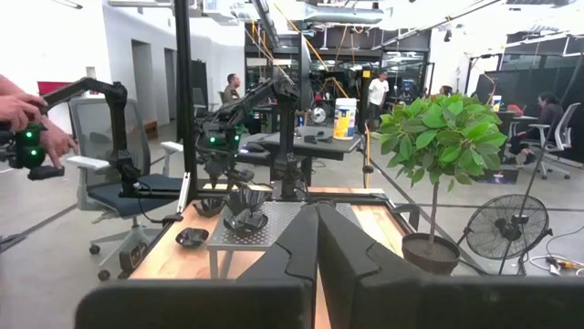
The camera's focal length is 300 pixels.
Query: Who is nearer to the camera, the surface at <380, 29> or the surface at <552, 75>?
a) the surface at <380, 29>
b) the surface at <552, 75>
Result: b) the surface at <552, 75>
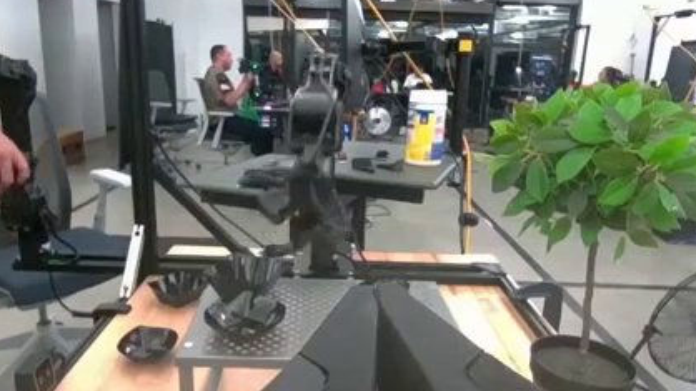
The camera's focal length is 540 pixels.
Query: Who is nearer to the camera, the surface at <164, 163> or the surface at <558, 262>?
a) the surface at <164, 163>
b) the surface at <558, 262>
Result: a) the surface at <164, 163>
